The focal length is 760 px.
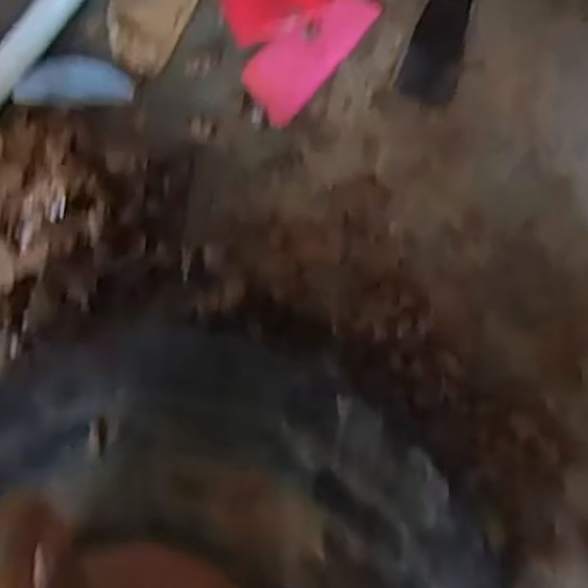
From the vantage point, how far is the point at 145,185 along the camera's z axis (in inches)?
18.49

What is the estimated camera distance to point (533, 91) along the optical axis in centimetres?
49.4

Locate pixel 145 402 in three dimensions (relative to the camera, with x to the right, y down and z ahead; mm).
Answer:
(-73, 52, 378)

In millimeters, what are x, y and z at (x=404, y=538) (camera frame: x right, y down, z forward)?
(52, 114, 369)

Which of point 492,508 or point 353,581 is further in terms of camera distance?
point 492,508

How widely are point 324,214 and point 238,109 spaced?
0.093 meters

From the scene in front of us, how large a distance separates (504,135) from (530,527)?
241mm

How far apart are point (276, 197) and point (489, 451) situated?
0.202m

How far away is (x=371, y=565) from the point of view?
0.367 metres

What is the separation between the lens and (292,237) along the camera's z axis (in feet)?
1.582

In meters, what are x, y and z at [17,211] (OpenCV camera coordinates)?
(-0.165, -0.050, 0.448)

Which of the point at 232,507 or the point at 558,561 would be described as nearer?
the point at 232,507

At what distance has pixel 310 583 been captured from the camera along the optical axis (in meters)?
0.366

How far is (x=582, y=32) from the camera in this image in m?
0.503

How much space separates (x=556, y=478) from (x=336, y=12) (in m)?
0.330

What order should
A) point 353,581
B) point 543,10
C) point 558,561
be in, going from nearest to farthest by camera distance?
point 353,581, point 558,561, point 543,10

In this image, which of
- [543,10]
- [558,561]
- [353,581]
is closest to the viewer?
[353,581]

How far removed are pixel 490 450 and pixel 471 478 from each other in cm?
2.0

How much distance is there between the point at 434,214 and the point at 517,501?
17.9cm

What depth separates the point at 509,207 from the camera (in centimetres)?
48.6

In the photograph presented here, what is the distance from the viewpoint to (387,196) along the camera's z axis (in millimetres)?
489

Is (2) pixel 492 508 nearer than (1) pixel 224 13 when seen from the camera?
Yes

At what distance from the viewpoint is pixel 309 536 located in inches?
14.52
